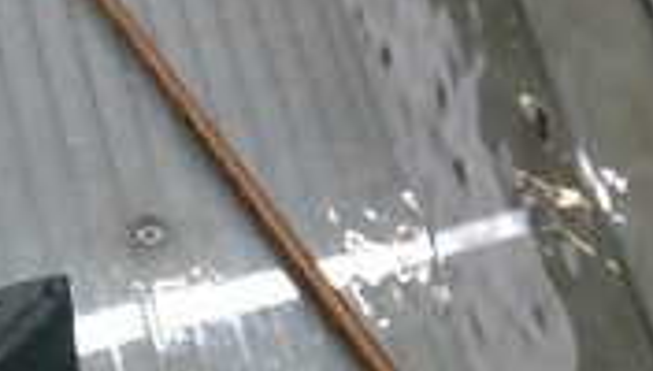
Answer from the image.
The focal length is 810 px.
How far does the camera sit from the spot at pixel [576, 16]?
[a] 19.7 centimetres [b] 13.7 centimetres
a
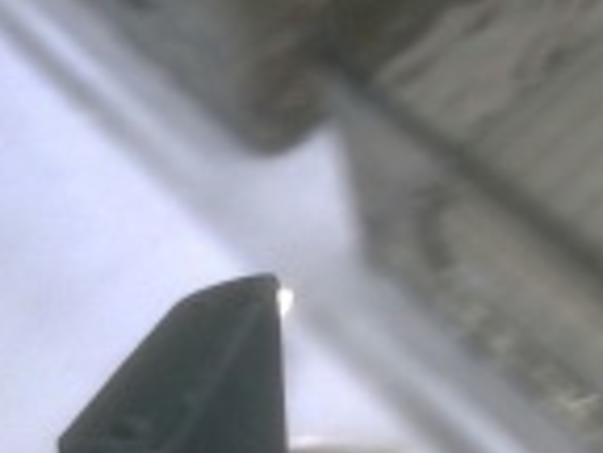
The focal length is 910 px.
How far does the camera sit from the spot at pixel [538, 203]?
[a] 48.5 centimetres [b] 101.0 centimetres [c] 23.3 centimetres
c
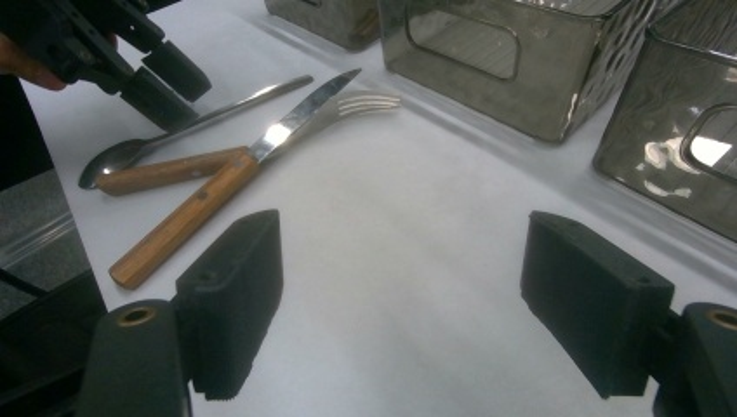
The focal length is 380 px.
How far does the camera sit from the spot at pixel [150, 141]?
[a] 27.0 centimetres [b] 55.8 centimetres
a
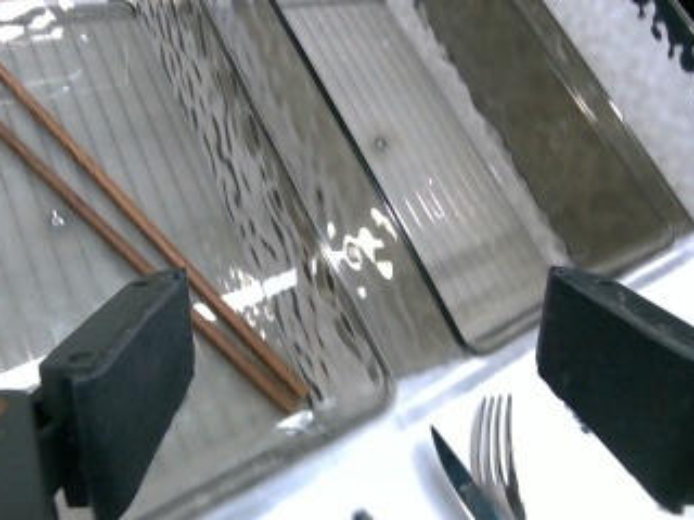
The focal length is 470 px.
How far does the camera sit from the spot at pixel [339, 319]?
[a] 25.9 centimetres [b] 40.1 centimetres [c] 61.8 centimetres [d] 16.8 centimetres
d
